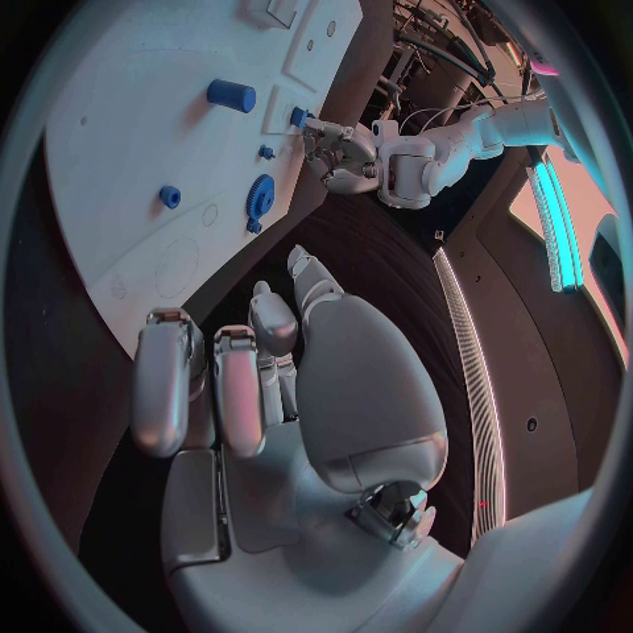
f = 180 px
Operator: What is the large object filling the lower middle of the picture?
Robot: It is a silver-grey robotic hand with thick, rounded fingers.
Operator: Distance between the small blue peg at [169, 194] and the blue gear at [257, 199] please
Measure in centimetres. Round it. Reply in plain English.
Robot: About 16 cm.
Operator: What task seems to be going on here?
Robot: Placing or assembling blue parts on a board
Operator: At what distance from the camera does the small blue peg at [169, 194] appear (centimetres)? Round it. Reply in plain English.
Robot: Somewhere near 9 cm.
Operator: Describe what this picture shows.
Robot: A fisheye view shows a grey robotic hand in the foreground while another robotic hand reaches for a blue part on a white board holding several blue pieces.
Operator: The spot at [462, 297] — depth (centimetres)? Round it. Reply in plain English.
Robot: Maybe 197 cm.
